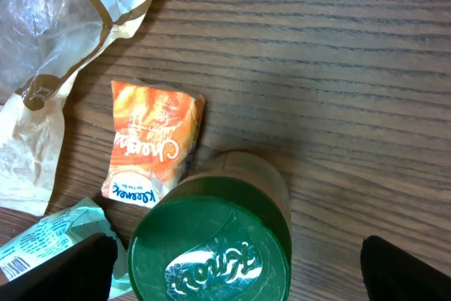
Suppose a camera move to centre the orange snack bag at x=157, y=112 is too small. Which side of centre will the orange snack bag at x=157, y=112 still be on, right or left? Format: JSON Answer: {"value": "left"}
Facing the same way as the lens, would the packet at x=64, y=228 be off to your right or left? Format: JSON Answer: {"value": "left"}
